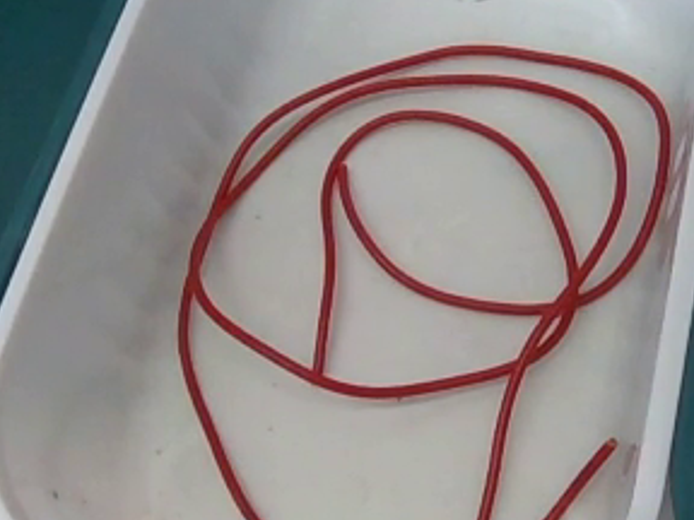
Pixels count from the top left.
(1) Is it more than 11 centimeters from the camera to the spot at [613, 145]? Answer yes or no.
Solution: Yes
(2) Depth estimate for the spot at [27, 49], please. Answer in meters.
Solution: 0.365 meters
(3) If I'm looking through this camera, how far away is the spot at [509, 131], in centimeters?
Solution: 30.2 centimeters
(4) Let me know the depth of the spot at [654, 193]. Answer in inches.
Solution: 10.8 inches
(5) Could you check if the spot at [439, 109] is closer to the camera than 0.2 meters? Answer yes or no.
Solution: No
